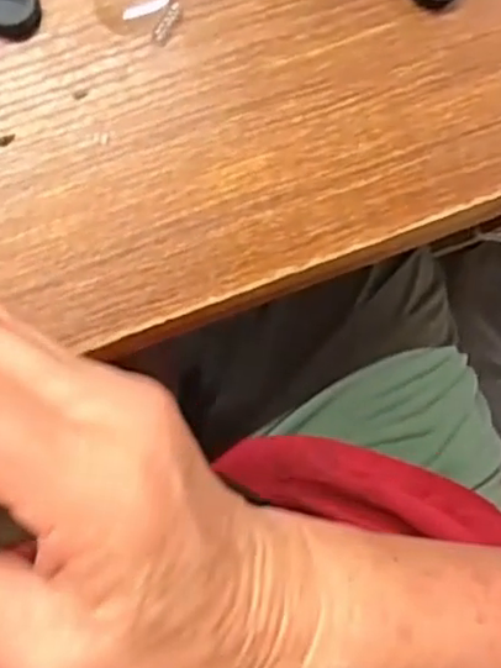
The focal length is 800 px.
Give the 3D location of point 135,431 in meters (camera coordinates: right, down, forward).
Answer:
(-0.028, 0.023, 0.193)

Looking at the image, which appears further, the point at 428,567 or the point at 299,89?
the point at 299,89

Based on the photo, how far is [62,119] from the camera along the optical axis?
28.6 centimetres

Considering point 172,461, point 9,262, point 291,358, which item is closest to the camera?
point 172,461

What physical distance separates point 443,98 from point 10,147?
0.166 m

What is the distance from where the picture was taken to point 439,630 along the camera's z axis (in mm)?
246

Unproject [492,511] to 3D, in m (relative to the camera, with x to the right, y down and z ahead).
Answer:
(0.127, 0.093, 0.430)

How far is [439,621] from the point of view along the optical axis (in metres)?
0.247

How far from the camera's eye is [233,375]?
42.0 cm

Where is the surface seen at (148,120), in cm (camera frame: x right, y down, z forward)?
(-3.8, -7.9, 29.1)

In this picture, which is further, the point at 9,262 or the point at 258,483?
the point at 258,483

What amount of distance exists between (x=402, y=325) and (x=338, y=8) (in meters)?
0.166

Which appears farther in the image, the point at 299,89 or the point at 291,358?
the point at 291,358

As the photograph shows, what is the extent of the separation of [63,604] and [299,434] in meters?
0.230

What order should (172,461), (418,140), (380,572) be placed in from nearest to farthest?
(172,461) → (380,572) → (418,140)

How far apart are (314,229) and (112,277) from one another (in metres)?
0.076

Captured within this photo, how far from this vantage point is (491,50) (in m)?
0.316

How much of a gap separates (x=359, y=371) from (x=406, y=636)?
0.181 metres

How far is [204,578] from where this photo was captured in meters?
0.199

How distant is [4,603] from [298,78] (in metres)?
0.212

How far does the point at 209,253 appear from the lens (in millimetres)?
290

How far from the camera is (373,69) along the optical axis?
308 millimetres

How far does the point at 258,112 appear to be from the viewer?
29.8 centimetres
